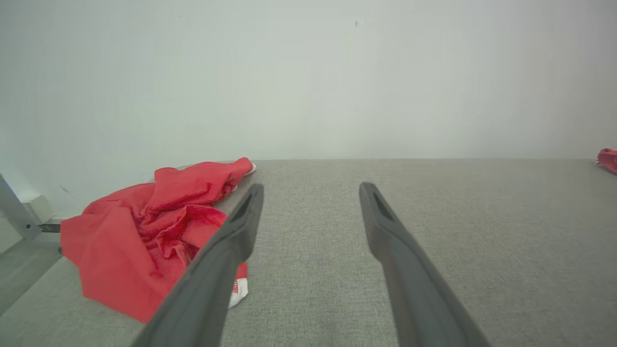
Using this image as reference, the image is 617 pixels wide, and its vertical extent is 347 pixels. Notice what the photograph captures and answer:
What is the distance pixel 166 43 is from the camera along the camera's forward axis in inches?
20.06

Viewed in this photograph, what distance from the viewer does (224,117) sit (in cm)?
58.7

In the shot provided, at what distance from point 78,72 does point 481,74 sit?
37.93 inches

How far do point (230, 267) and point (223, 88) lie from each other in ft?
1.879

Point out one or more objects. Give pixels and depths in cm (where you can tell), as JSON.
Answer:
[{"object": "folded garment", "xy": [608, 159]}, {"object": "crumpled garment", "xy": [145, 231], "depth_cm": 24.8}]

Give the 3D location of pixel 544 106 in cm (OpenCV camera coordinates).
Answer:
(59.3, -19.8, 56.0)

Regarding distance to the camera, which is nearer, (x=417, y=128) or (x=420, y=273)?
(x=420, y=273)

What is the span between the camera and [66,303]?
0.702ft

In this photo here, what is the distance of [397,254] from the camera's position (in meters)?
0.077

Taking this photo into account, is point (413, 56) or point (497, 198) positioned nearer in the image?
point (497, 198)

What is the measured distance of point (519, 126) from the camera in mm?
586

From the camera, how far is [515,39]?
49.5cm

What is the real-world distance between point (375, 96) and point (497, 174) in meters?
0.303

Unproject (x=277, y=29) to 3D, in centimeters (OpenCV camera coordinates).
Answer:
(-6.8, -33.5, 49.7)

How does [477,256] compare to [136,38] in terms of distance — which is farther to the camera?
[136,38]

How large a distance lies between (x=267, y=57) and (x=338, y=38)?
16.1cm

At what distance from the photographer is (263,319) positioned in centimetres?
19.4

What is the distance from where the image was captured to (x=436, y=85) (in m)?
0.544
